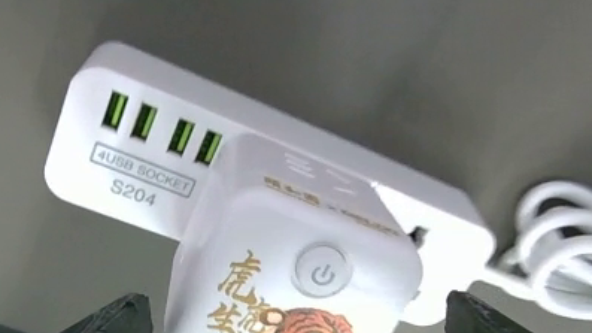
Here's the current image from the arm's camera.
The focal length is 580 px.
You're trying to reach the long white power strip at 143,129. Move left or right?
The long white power strip at 143,129 is positioned to the gripper's left.
How far forward, along the gripper's axis, is the long white power strip at 143,129 from the tips of the jaws?
Projected onto the approach axis, the distance from the fingertips to the long white power strip at 143,129 comes to 2.6 in.
